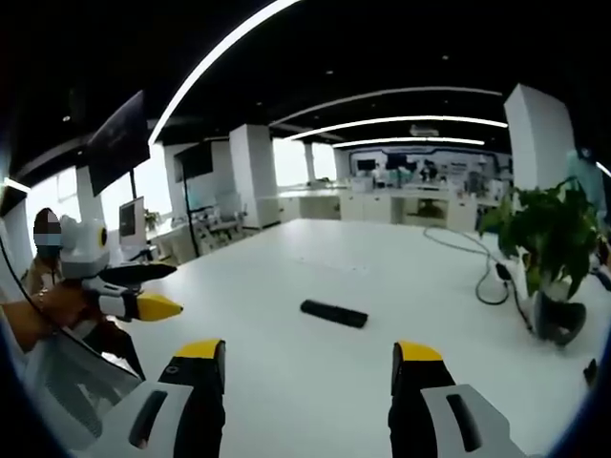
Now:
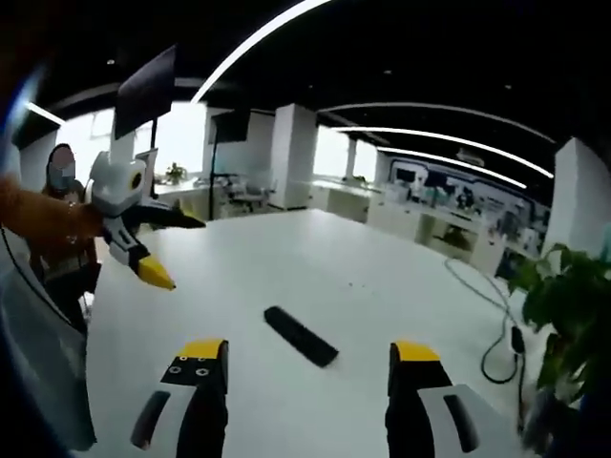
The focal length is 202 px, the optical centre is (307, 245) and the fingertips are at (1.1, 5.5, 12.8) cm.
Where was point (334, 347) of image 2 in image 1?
[362, 312]
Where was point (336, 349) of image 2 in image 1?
[365, 313]
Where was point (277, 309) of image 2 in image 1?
[309, 301]
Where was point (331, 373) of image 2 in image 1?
[367, 330]
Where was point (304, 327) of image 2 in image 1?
[333, 306]
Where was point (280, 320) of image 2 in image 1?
[314, 307]
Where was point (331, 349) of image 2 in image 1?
[361, 314]
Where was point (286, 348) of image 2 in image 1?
[325, 324]
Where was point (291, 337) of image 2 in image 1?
[327, 315]
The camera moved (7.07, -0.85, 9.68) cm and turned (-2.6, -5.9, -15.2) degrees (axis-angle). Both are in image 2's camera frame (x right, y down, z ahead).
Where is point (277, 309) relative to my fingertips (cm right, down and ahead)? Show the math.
In image 1: (309, 301)
Lens distortion: small
With the camera's turn undone = (309, 301) rotated by (2.6, 5.9, 15.2) degrees = (316, 293)
Parallax in x = 316 − 277 = 39 px
Pixels from centre = 316 − 307 = 9 px
Depth = (focal length × move right − pixels from centre × move ahead) ÷ parallax = (202 × 7.07 − 9 × 9.68) ÷ 39 = (1428.14 − 87.12) ÷ 39 = 1341.02 ÷ 39 = 34.4 cm
Right of the camera ≈ -5.3 cm
Down from the camera ≈ 11.5 cm
Offset = (right, down, depth) − fingertips = (-5.3, 11.5, 34.4) − (1.1, 5.5, 12.8) = (-6.4, 6.0, 21.6) cm
Between the fingers? no
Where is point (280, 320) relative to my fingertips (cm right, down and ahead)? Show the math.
In image 1: (314, 307)
Lens distortion: small
With the camera's turn undone = (314, 307) rotated by (2.6, 5.9, 15.2) degrees = (319, 300)
Parallax in x = 319 − 280 = 39 px
Pixels from centre = 319 − 307 = 12 px
Depth = (focal length × move right − pixels from centre × move ahead) ÷ parallax = (202 × 7.07 − 12 × 9.68) ÷ 39 = (1428.14 − 116.16) ÷ 39 = 1311.98 ÷ 39 = 33.6 cm
Right of the camera ≈ -4.8 cm
Down from the camera ≈ 13.2 cm
Offset = (right, down, depth) − fingertips = (-4.8, 13.2, 33.6) − (1.1, 5.5, 12.8) = (-5.9, 7.7, 20.8) cm
Between the fingers? no
